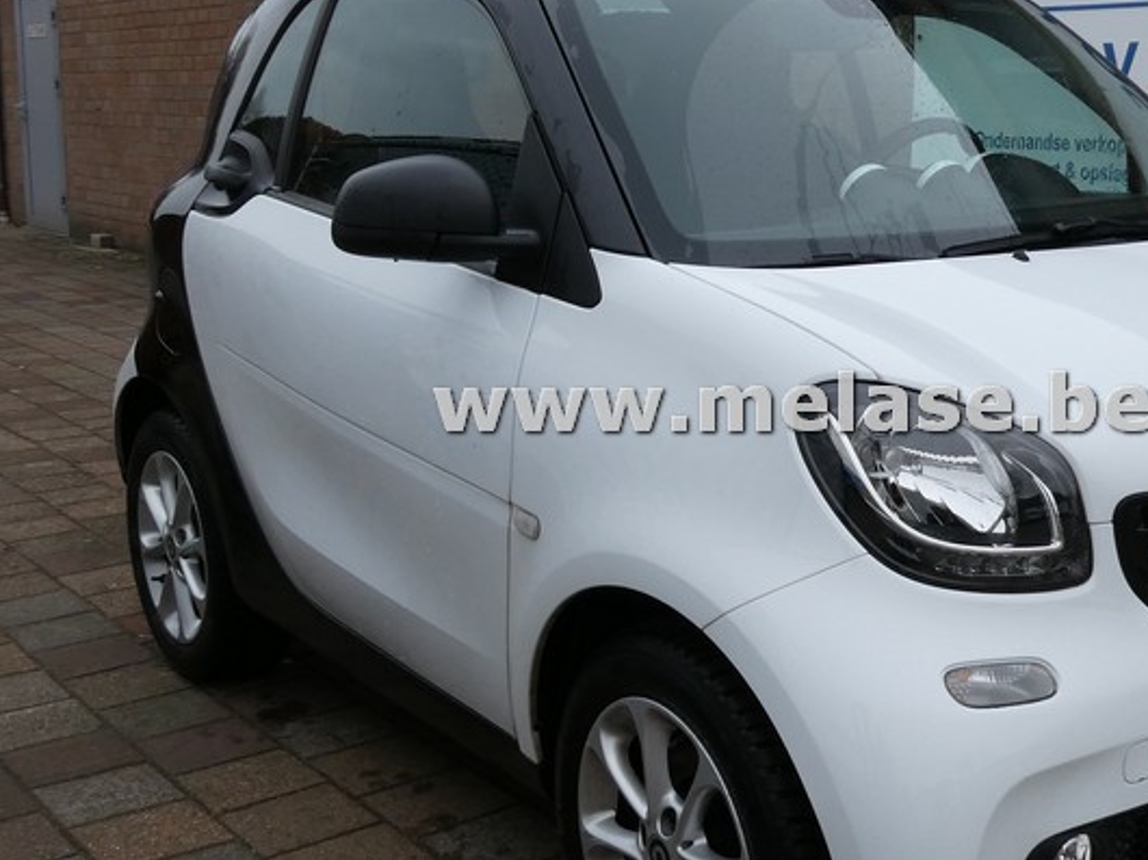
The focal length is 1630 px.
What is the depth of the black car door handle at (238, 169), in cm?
312.3
